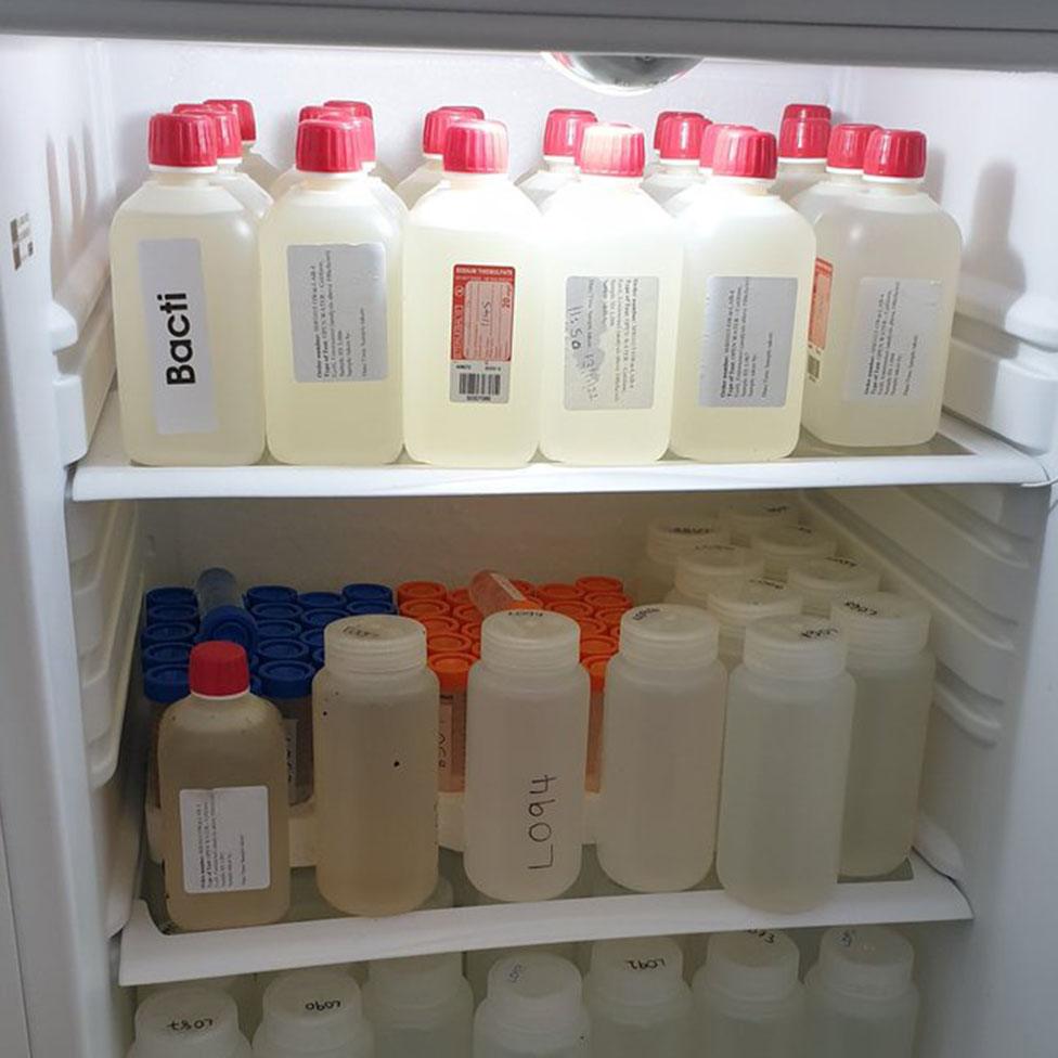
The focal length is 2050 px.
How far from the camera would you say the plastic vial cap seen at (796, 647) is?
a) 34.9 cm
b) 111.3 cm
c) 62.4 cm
b
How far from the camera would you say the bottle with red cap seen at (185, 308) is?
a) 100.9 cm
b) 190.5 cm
a
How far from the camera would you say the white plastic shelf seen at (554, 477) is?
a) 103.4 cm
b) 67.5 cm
a
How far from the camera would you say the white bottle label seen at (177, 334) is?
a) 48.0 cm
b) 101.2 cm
b
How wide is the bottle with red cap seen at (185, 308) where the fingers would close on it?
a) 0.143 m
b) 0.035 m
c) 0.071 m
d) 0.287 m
c
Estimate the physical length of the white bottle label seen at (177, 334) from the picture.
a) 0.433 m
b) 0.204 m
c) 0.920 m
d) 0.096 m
d
